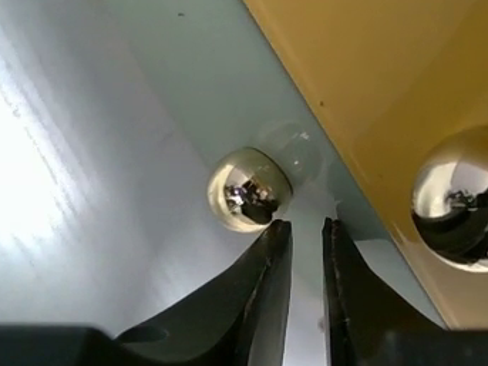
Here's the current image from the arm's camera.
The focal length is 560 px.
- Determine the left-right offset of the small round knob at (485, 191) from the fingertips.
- right 2.9 cm
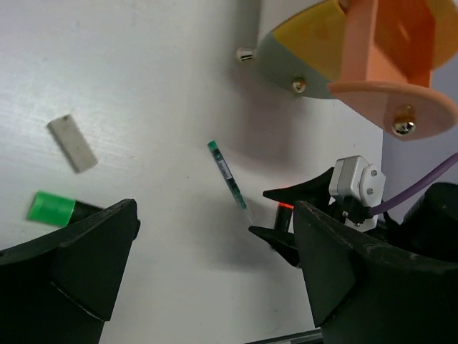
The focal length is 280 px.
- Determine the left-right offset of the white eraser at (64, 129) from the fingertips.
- left 14.7 cm
